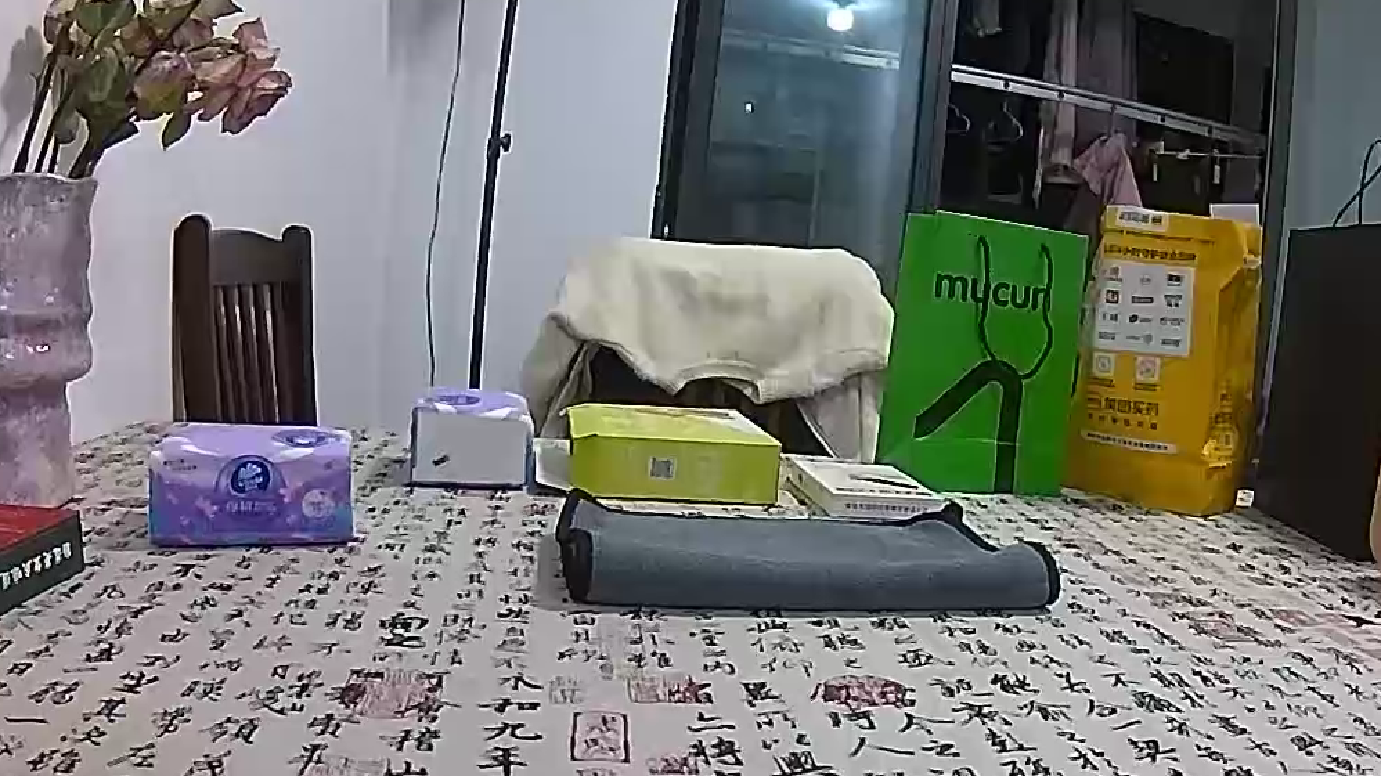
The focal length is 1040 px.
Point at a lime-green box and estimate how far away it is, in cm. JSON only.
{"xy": [675, 454], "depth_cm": 81.2}
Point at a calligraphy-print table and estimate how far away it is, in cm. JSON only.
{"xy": [835, 724], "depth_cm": 43.2}
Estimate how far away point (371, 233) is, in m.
1.796
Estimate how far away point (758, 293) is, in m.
1.753
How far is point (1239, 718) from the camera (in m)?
0.478
